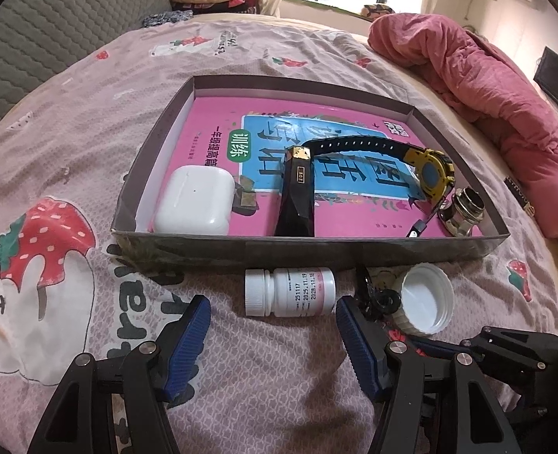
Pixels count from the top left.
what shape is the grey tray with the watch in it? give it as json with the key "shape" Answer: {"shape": "rectangular"}
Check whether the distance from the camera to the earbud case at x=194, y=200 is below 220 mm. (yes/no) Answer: Yes.
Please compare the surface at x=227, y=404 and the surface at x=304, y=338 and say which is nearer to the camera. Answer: The surface at x=227, y=404.
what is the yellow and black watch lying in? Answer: the shallow grey box
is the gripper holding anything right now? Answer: no, nothing
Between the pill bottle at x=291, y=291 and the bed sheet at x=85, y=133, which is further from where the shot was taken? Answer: The bed sheet.
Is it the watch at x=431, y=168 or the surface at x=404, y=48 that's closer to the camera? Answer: The watch at x=431, y=168.
